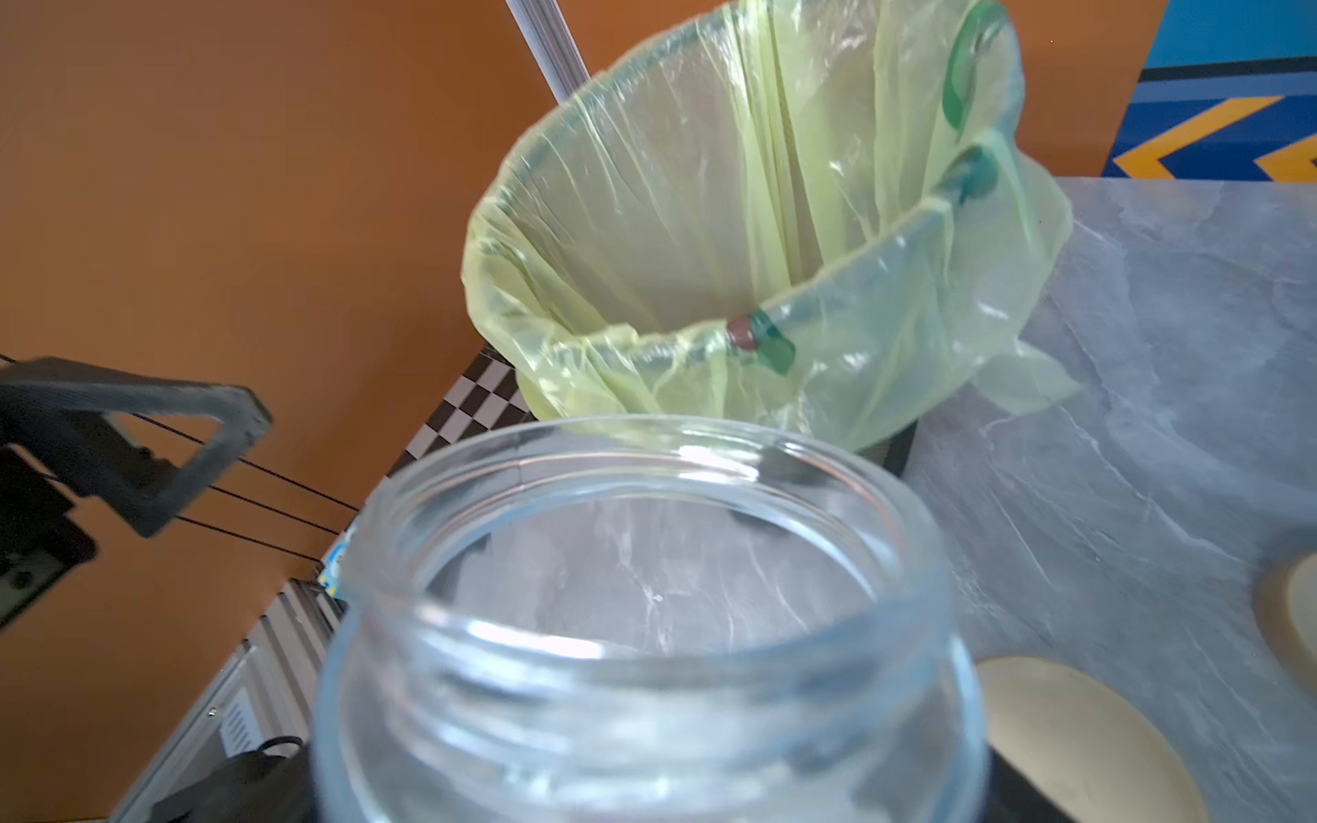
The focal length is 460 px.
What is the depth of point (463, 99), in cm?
58.8
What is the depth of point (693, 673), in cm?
7.6
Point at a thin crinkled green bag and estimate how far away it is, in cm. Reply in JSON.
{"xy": [770, 232], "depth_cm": 32.3}
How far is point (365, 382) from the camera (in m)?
0.591
